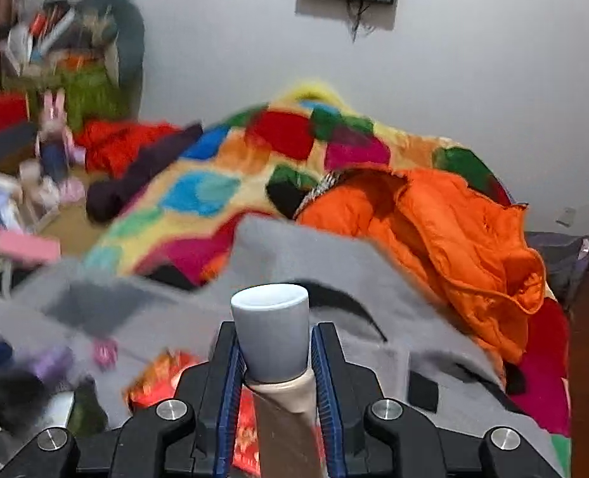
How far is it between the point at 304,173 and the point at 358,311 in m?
0.463

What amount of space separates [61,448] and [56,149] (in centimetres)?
121.8

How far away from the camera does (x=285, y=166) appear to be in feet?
2.596

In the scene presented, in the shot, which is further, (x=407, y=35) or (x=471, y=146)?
(x=471, y=146)

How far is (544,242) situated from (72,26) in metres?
2.339

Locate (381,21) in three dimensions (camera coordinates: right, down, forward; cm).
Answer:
(36.7, -89.2, 140.6)

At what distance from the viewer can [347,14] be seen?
1424 millimetres

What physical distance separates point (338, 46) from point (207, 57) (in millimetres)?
612

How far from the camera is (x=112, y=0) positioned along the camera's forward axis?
1492 mm

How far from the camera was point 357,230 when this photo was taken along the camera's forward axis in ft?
1.727

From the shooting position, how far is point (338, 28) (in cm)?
146.8

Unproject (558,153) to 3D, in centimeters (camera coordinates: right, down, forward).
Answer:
(121.2, -38.6, 146.2)

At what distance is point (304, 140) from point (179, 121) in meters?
1.255

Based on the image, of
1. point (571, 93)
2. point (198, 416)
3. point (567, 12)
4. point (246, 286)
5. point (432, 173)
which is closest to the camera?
point (198, 416)

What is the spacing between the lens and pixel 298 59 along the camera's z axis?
1.582 meters

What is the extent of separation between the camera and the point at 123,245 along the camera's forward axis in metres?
0.579

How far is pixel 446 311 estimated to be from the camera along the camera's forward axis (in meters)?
0.435

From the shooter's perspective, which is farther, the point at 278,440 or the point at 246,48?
the point at 246,48

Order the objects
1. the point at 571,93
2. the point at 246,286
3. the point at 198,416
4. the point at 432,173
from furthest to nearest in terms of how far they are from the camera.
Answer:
the point at 571,93 → the point at 432,173 → the point at 246,286 → the point at 198,416

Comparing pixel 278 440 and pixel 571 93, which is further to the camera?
pixel 571 93

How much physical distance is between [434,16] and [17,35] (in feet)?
6.519

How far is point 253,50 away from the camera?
1.605 meters

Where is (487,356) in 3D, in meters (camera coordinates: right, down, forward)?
(0.223, 0.134, 0.399)
